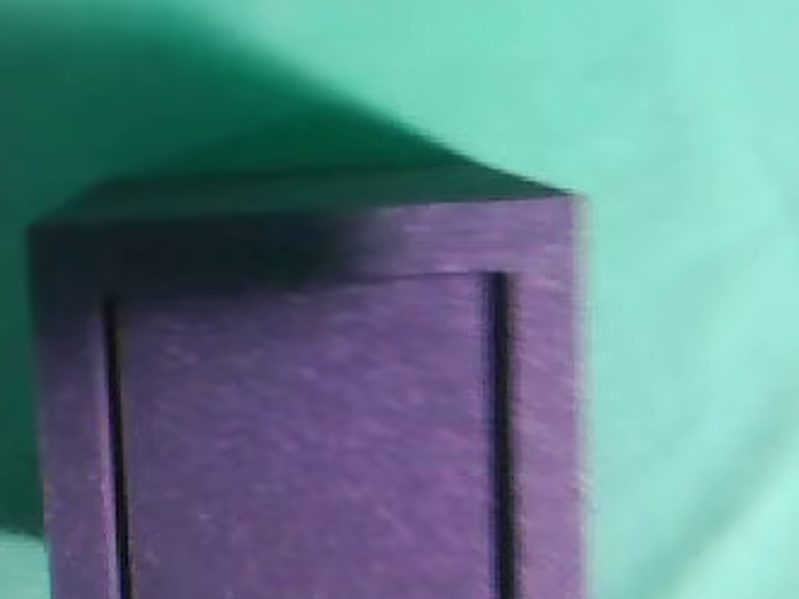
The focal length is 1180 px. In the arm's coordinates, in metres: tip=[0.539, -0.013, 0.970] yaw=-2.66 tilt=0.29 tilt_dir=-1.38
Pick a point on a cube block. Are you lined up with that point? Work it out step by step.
Cube block: pixel (305, 460)
Spot straight below the gripper: (344, 270)
Error right in the image ≈ -0.006 m
Error up in the image ≈ -0.029 m
Image right, in the arm's axes = (cos(yaw), sin(yaw)) = (cos(-2.66), sin(-2.66)) = (-0.886, -0.463)
Image up, in the arm's axes = (-sin(yaw), cos(yaw)) = (0.463, -0.886)
Move = error right × image right + error up × image up = -0.006 × (-0.886, -0.463) + (-0.029) × (0.463, -0.886) = (-0.008, 0.028) m
New position = tip + move = (0.539, -0.013) + (-0.008, 0.028) = (0.531, 0.015) m
Length of the move = √((-0.008)² + 0.028²) = 0.029 m
Lined up (within 0.02 m)? 0.029 ≥ 0.02, so no
